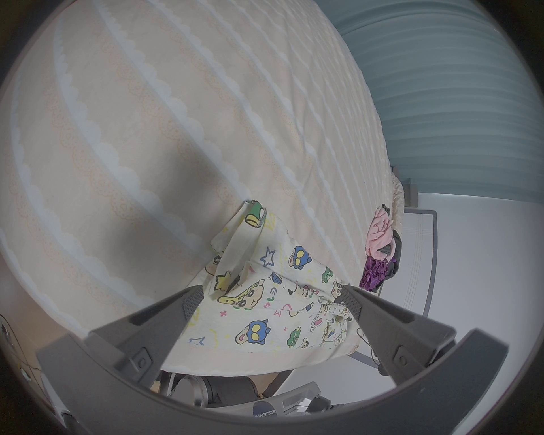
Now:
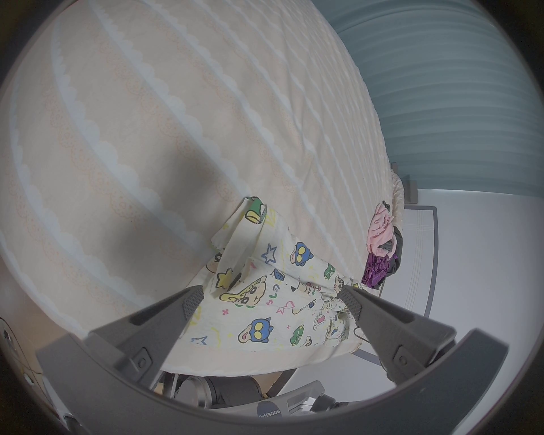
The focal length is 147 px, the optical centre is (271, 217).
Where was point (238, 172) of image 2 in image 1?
[239, 175]
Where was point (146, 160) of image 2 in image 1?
[147, 162]
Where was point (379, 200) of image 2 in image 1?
[379, 203]
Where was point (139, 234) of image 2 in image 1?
[139, 236]
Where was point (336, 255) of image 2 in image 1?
[334, 258]
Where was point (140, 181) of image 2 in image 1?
[141, 183]
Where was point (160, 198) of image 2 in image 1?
[160, 200]
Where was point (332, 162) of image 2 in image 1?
[332, 166]
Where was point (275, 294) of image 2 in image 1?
[272, 297]
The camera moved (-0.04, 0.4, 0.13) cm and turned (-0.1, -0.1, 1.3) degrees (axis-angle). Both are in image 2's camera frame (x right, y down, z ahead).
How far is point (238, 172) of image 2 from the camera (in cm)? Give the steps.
Same point in image 1: (239, 175)
Lens distortion: small
With the camera's turn undone = (239, 175) rotated by (0.1, 0.1, -1.3) degrees = (238, 175)
Disparity in y = 175 - 172 = 3 px, too small to triangulate
Depth ~ 15.9 cm
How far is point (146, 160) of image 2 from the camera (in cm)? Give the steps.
Same point in image 1: (147, 162)
Lens distortion: too large to triangulate
Depth ~ 9.8 cm
